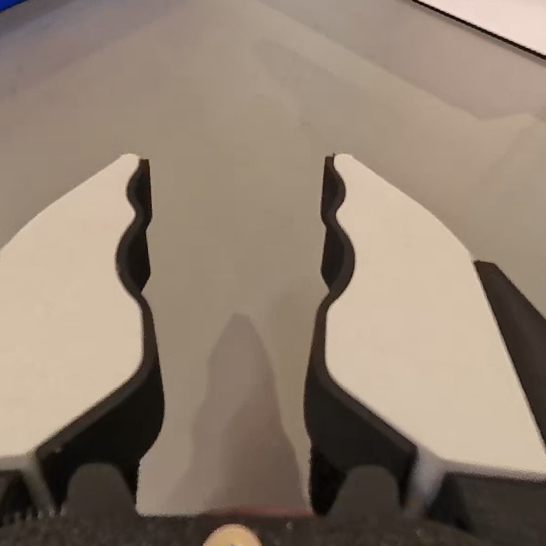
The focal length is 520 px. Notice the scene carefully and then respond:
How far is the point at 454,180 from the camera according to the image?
0.240 metres

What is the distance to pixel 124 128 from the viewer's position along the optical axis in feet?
0.864

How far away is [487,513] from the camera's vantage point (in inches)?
2.47

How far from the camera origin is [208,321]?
0.206 meters

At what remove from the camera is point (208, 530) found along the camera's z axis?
5.5 cm

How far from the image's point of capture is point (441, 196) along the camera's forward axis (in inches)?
9.29

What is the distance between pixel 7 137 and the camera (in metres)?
0.262

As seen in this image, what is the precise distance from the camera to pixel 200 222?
231mm

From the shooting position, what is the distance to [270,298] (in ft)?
0.691
